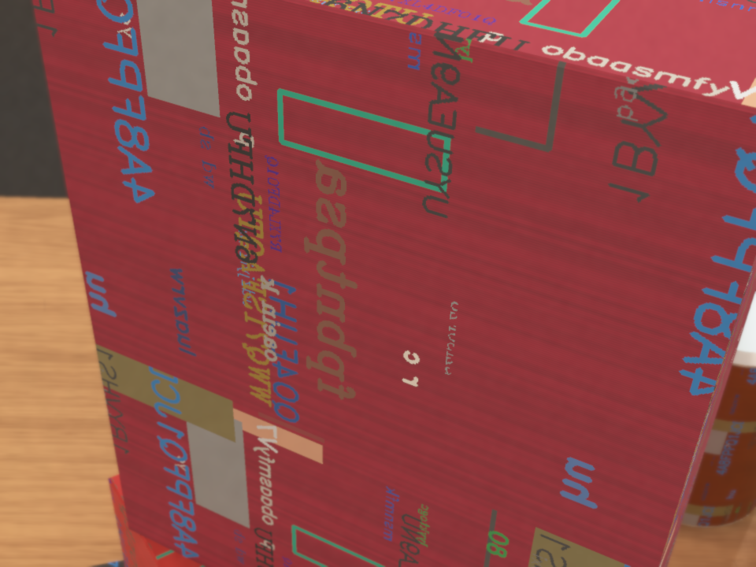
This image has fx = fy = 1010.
> Need depth of point (x=128, y=242) from the camera.
27 cm
> how far apart point (x=128, y=242) and point (x=439, y=519)
11 cm
> Does point (x=744, y=393) sit beyond the 20 cm mark from the camera?
Yep
> Tell me how much more distant point (x=264, y=417) is than point (x=687, y=267).
9 cm
> Can you tell how far point (x=379, y=337) is from the camera?
24 cm
> Guess how far point (x=191, y=512) is from the lens.
33 cm
> What is the depth value of point (x=439, y=519)?
27 cm
> Could you tell me how far apart point (x=687, y=267) and point (x=744, y=393) really are?
26 cm
